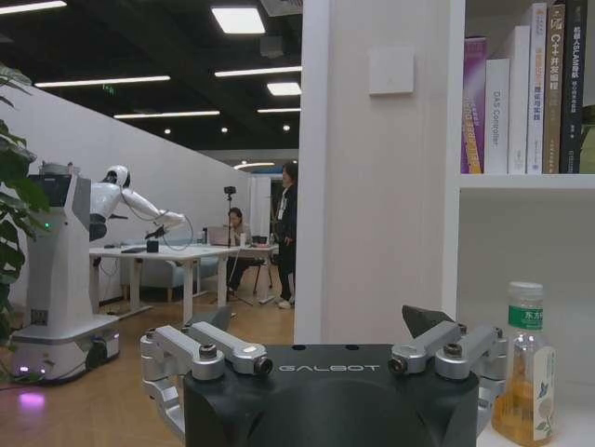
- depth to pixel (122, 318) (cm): 356.6
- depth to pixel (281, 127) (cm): 699.8
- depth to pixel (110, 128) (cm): 418.7
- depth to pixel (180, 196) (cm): 549.9
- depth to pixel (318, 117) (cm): 74.8
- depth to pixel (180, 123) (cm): 730.6
